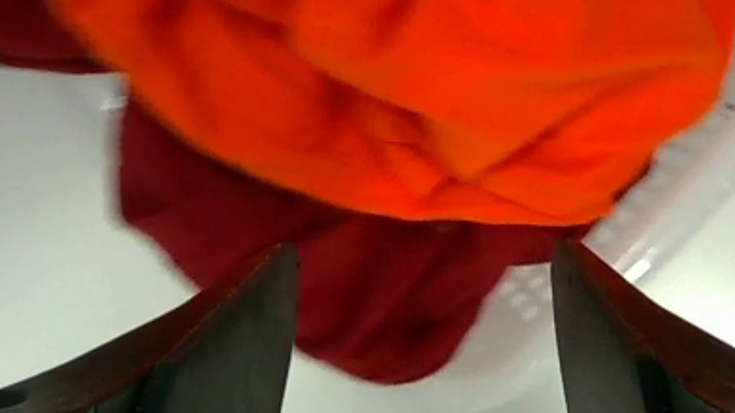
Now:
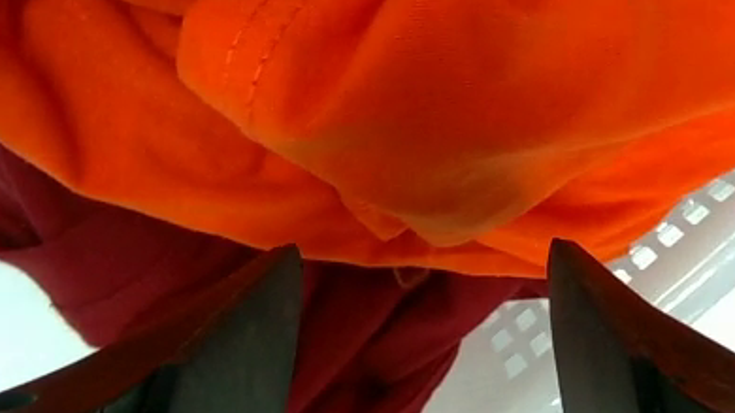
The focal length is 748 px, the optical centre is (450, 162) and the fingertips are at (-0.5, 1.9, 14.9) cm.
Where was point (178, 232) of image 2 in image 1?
[271, 193]
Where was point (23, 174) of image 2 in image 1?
[159, 154]
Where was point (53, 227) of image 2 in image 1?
[175, 197]
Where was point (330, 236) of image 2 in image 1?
[381, 193]
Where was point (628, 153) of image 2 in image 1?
[597, 113]
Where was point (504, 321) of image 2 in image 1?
[518, 284]
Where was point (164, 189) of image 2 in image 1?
[268, 152]
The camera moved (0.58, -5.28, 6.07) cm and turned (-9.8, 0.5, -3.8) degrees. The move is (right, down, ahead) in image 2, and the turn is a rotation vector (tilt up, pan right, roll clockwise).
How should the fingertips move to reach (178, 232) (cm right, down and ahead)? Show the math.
Match in image 1: (271, 193)
Lens distortion: small
With the camera's turn undone = (271, 193) rotated by (9.8, -0.5, 3.8) degrees = (265, 52)
Disparity in y = 52 - 232 = -180 px
Pixels from centre = 52 - 162 = -110 px
Depth = (focal length * move down - pixels from centre * move ahead) / disparity = (748 * (-5.28) - (-110) * 6.07) / (-180) = (-3949.44 - (-667.7)) / (-180) = -3281.74 / (-180) = 18.2 cm
Right of the camera = (x - centre x) * depth / focal length = (178 - 450) * 18.2 / 748 = -6.6 cm
Down from the camera = (y - centre y) * depth / focal length = (232 - 162) * 18.2 / 748 = 1.7 cm
Offset = (right, down, depth) - fingertips = (-6.6, 1.7, 18.2) - (-0.5, 1.9, 14.9) = (-6.1, -0.2, 3.3) cm
Is that point where the fingertips would close? no
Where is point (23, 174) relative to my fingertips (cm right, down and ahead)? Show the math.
Match in image 1: (159, 154)
Lens distortion: small
With the camera's turn undone = (159, 154) rotated by (9.8, -0.5, 3.8) degrees = (151, 4)
Disparity in y = 4 - 174 = -170 px
Pixels from centre = 4 - 162 = -158 px
Depth = (focal length * move down - pixels from centre * move ahead) / disparity = (748 * (-5.28) - (-158) * 6.07) / (-170) = (-3949.44 - (-959.06)) / (-170) = -2990.38 / (-170) = 17.6 cm
Right of the camera: about -10.2 cm
Down from the camera: about 0.3 cm
Offset = (right, down, depth) - fingertips = (-10.2, 0.3, 17.6) - (-0.5, 1.9, 14.9) = (-9.7, -1.6, 2.7) cm
Is that point where the fingertips would close? no
